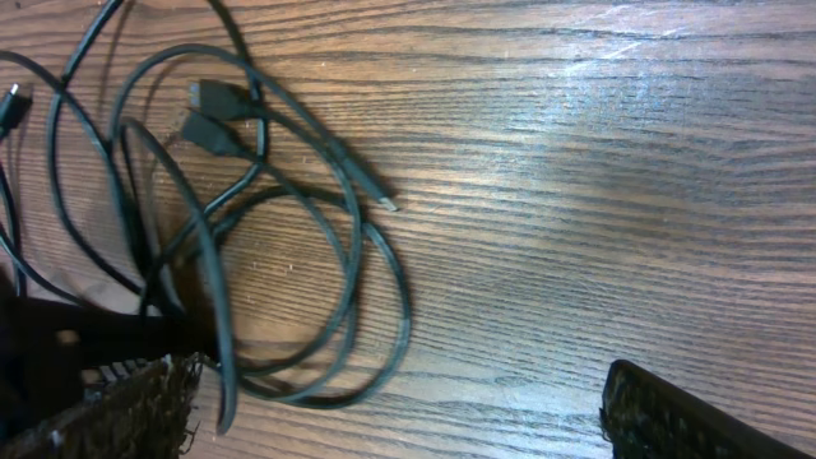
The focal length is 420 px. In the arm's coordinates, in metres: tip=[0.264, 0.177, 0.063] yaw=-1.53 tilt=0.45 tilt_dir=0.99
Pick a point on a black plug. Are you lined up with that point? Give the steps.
Black plug: pixel (205, 131)
Spot straight below the gripper: (474, 286)
Gap right in the image ≈ -0.135 m
Gap up in the image ≈ 0.062 m
Image right, in the arm's axes = (cos(yaw), sin(yaw)) = (cos(-1.53), sin(-1.53)) = (0.041, -0.999)
Image up, in the arm's axes = (-sin(yaw), cos(yaw)) = (0.999, 0.041)
Move = gap right · image right + gap up · image up = -0.135 · (0.041, -0.999) + 0.062 · (0.999, 0.041) = (0.056, 0.137) m
New position = tip + move = (0.264, 0.177) + (0.056, 0.137) = (0.320, 0.314) m
Distance to move = √(0.056² + 0.137²) = 0.148 m
Lined up (within 0.02 m)? 0.148 ≥ 0.02, so no
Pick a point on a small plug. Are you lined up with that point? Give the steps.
Small plug: pixel (222, 101)
Spot straight below the gripper: (474, 286)
Gap right in the image ≈ -0.123 m
Gap up in the image ≈ 0.075 m
Image right, in the arm's axes = (cos(yaw), sin(yaw)) = (cos(-1.53), sin(-1.53)) = (0.041, -0.999)
Image up, in the arm's axes = (-sin(yaw), cos(yaw)) = (0.999, 0.041)
Move = gap right · image right + gap up · image up = -0.123 · (0.041, -0.999) + 0.075 · (0.999, 0.041) = (0.070, 0.126) m
New position = tip + move = (0.264, 0.177) + (0.070, 0.126) = (0.334, 0.303) m
Distance to move = √(0.070² + 0.126²) = 0.144 m
Lined up (within 0.02 m)? 0.144 ≥ 0.02, so no
